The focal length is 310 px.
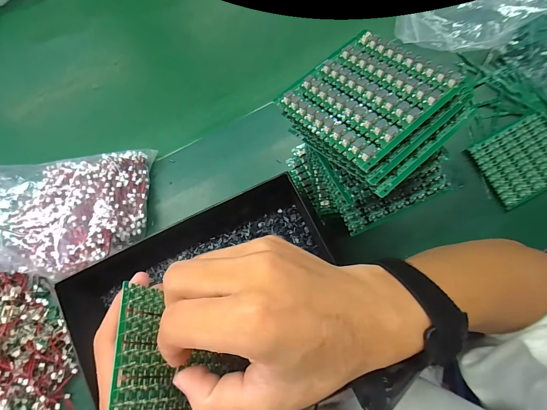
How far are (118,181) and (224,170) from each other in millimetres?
119

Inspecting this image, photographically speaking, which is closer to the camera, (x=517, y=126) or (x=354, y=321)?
(x=354, y=321)

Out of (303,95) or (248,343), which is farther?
(303,95)

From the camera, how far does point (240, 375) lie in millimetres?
153

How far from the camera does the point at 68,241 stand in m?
0.32

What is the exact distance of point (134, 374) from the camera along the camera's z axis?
17.1 cm

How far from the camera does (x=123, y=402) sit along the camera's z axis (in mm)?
160

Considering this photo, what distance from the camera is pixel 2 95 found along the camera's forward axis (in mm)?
548

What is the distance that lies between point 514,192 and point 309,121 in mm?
291

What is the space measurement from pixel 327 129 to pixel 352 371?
0.432ft

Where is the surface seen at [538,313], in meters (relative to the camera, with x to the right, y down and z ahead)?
(0.199, 0.081, 0.238)

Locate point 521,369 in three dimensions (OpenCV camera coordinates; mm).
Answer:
(192, 127, 244)

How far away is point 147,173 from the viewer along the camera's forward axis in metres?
0.36

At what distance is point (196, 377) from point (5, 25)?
605mm

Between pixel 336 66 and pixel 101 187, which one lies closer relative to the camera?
pixel 336 66

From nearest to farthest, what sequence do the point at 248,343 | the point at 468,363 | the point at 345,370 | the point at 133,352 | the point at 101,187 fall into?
the point at 248,343 < the point at 345,370 < the point at 133,352 < the point at 468,363 < the point at 101,187

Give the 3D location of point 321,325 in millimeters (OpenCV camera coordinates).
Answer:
(21, 54, 137)

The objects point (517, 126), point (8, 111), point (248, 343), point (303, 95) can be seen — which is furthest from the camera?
point (8, 111)

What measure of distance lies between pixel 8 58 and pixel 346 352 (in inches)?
26.54

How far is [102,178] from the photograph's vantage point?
33.0 cm

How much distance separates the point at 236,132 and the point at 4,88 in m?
0.48

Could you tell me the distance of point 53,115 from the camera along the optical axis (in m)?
0.62

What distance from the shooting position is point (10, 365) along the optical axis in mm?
311
